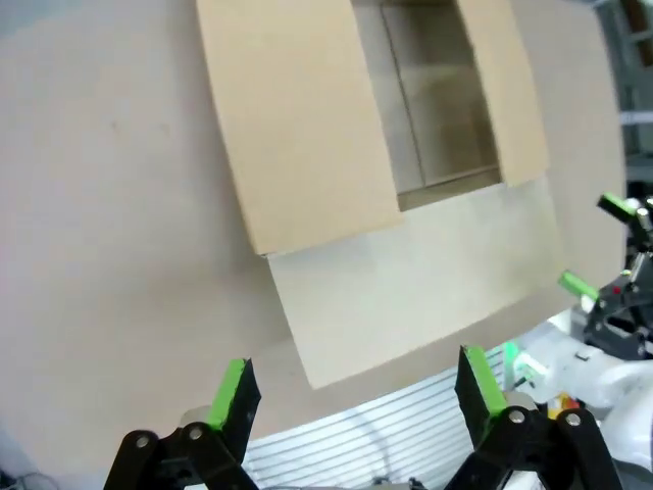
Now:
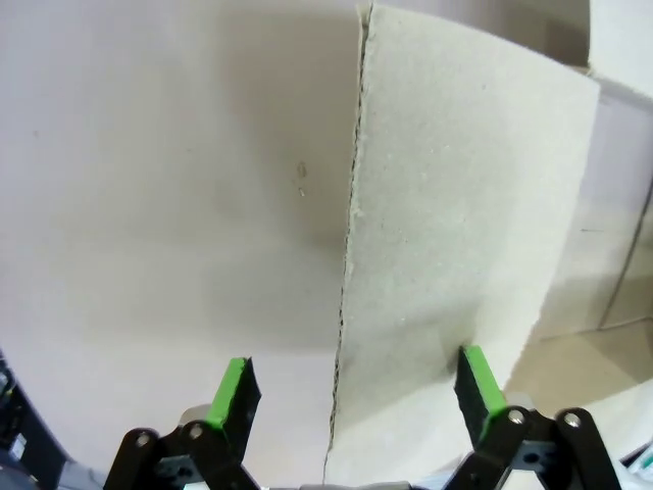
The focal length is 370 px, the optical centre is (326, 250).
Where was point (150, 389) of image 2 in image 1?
[65, 337]
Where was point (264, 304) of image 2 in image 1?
[116, 225]
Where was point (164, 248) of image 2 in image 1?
[52, 203]
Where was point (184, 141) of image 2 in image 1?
[54, 134]
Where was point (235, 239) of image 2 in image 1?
[89, 183]
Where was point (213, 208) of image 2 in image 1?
[74, 167]
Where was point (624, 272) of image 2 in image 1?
[413, 129]
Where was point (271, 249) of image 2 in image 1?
[110, 182]
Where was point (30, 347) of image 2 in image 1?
out of view
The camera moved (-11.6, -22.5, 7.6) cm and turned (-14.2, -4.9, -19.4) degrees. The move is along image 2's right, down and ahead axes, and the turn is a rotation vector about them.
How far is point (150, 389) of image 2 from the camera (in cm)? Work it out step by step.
In image 1: (65, 337)
Lens distortion: too large to triangulate
Estimated depth ~ 31.1 cm
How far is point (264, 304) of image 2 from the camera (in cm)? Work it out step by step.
In image 1: (116, 225)
Lens distortion: too large to triangulate
Estimated depth ~ 27.5 cm
